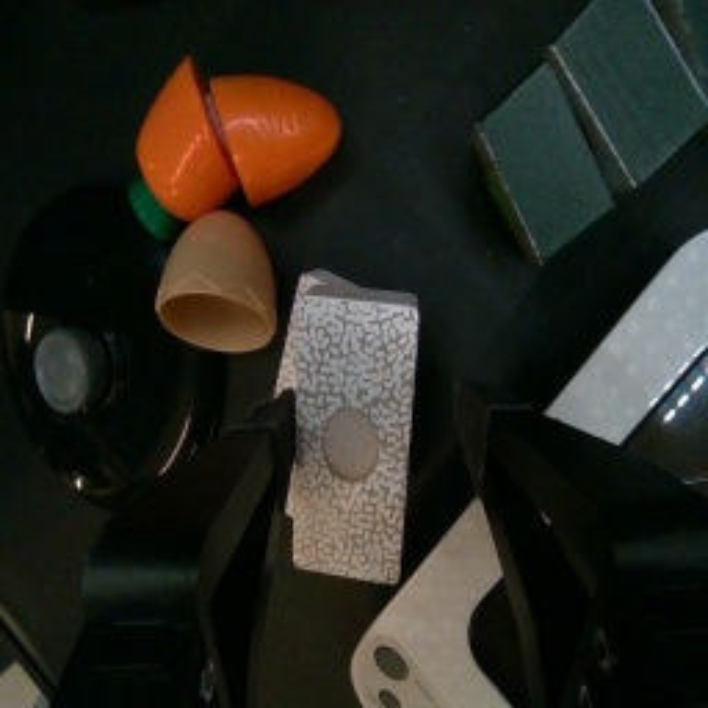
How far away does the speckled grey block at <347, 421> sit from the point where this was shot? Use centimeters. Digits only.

14.0

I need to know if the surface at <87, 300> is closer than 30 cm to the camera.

Yes.

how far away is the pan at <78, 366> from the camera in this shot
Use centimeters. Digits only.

17.2

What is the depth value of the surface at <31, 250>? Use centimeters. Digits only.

18.3

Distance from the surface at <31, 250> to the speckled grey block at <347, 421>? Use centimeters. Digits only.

15.0

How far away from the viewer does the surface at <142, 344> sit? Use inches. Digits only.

7.0

